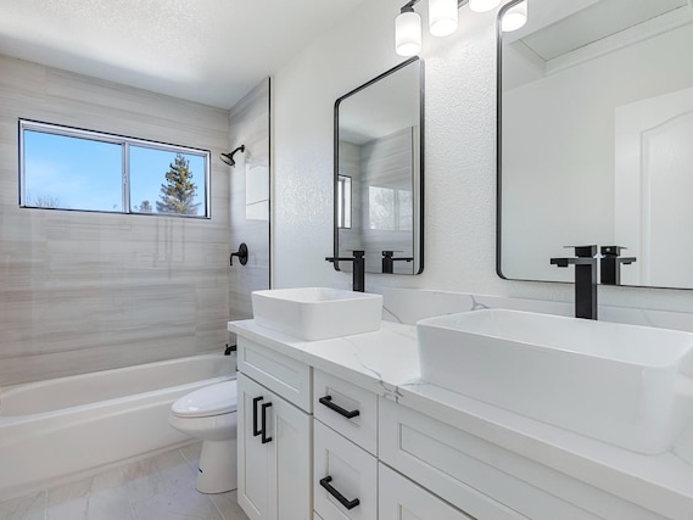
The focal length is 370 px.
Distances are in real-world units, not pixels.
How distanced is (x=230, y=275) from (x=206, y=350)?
2.13 feet

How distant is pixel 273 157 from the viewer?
2603mm

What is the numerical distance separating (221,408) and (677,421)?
1.88 m

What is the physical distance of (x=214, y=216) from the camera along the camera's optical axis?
10.7 ft

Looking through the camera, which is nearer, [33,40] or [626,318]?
[626,318]

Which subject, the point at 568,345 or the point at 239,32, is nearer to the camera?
the point at 568,345

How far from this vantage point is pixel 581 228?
3.42 ft

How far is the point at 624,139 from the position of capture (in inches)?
37.7

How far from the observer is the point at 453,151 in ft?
4.50

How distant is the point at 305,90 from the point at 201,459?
2.15 m

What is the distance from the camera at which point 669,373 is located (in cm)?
52

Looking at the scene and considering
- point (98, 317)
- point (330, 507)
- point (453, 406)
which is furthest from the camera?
point (98, 317)

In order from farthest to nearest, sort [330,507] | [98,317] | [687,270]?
[98,317] → [330,507] → [687,270]

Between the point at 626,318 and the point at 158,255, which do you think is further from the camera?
the point at 158,255

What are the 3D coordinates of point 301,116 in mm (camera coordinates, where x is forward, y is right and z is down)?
(2290, -271, -876)

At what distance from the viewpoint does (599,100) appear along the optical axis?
1.00 meters

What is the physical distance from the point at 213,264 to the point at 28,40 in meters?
1.79

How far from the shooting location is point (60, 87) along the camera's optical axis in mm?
2594

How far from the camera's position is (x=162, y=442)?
7.67ft

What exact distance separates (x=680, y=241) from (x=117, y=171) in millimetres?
3303

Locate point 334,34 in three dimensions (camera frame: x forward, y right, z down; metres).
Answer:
(1.99, -0.06, -1.20)

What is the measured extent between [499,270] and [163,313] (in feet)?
8.66

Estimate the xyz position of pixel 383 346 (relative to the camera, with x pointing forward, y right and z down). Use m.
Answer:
(1.21, 0.12, 0.28)
